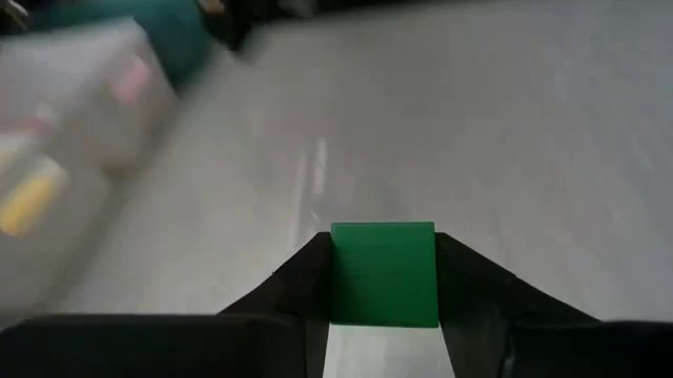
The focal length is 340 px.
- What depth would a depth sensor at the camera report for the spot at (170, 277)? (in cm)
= 23.3
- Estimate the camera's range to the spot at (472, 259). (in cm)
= 8.4
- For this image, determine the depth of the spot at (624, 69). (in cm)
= 28.0
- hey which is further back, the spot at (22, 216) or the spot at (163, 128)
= spot at (163, 128)
